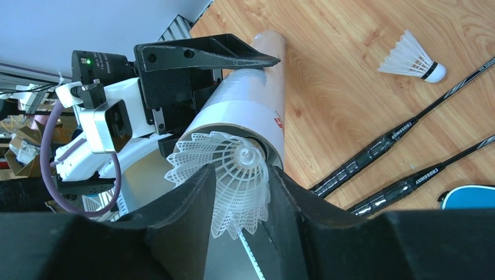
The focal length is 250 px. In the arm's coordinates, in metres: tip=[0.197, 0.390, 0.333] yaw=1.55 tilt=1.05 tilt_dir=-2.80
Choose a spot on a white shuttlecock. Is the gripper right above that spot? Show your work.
White shuttlecock: pixel (236, 175)
Spot straight below the gripper: (239, 168)
Error right in the picture ≈ -0.002 m
Error up in the picture ≈ -0.004 m
Picture right, in the arm's axes = (cos(yaw), sin(yaw)) = (cos(1.55), sin(1.55)) = (0.021, 1.000)
Picture up, in the arm's axes = (-sin(yaw), cos(yaw)) = (-1.000, 0.021)
Move = error right * picture right + error up * picture up = -0.002 * (0.021, 1.000) + (-0.004) * (-1.000, 0.021) = (0.004, -0.002) m
New position = tip + move = (0.197, 0.390) + (0.004, -0.002) = (0.201, 0.388) m
Length of the move = sqrt(0.004^2 + (-0.002)^2) = 0.004 m
Lined up (within 0.02 m)? 0.004 < 0.02, so yes
